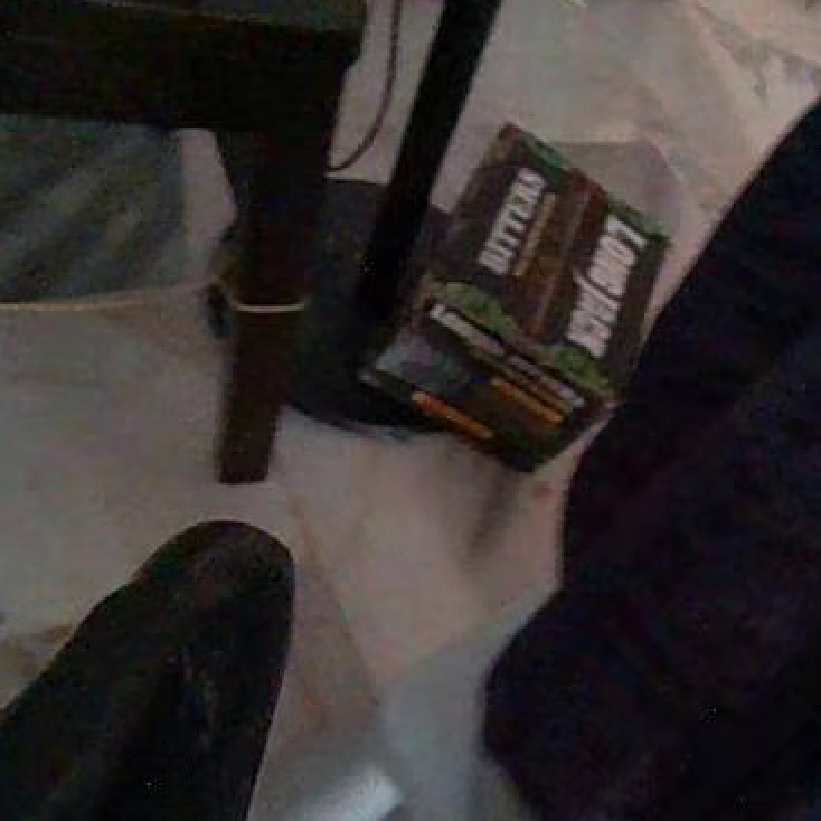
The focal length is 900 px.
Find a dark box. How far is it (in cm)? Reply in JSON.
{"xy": [515, 345], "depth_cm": 77.2}
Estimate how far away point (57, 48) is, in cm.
39.3
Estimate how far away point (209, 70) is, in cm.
42.4
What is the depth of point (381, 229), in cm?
82.7
